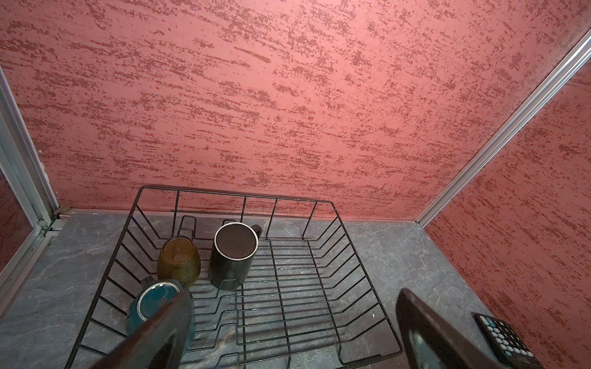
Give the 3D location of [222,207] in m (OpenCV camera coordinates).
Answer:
(-0.198, 0.064, 0.583)

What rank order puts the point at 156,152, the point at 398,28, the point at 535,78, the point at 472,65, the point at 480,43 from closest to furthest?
the point at 398,28 → the point at 156,152 → the point at 480,43 → the point at 472,65 → the point at 535,78

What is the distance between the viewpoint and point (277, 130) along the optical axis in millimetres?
472

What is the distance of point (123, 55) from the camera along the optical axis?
1.070 ft

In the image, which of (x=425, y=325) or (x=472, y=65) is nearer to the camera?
(x=425, y=325)

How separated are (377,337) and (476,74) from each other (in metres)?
0.65

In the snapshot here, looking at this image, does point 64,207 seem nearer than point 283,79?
No

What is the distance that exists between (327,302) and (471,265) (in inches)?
25.28

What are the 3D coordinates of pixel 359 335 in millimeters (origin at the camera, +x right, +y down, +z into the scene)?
(135, 293, 426)

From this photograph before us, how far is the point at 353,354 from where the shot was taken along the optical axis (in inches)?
16.77

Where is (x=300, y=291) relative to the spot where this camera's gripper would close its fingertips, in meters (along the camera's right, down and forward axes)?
(0.018, 0.188, 0.390)

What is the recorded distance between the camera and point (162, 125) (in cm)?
40.7

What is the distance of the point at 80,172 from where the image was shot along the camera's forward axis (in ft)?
1.39

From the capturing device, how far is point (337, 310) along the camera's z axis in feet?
1.59

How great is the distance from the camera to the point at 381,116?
1.709 feet

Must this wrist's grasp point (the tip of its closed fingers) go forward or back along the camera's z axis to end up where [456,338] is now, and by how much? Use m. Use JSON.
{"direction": "back", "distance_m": 0.029}

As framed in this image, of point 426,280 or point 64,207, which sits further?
point 426,280

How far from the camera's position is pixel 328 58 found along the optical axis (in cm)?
40.2

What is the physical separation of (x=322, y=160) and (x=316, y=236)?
22.0 cm

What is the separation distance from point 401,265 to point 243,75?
681mm

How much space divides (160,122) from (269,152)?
228 millimetres

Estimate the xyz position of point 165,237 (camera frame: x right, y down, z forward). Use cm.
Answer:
(-28.8, 11.6, 46.8)

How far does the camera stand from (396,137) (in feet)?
1.91

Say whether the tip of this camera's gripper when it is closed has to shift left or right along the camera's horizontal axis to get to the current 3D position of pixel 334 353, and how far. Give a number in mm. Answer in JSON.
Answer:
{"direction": "right", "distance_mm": 83}

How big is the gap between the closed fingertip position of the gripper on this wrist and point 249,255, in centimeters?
29.0

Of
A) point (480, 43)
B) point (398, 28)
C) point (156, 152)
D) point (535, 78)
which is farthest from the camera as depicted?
point (535, 78)

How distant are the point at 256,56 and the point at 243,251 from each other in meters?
0.33
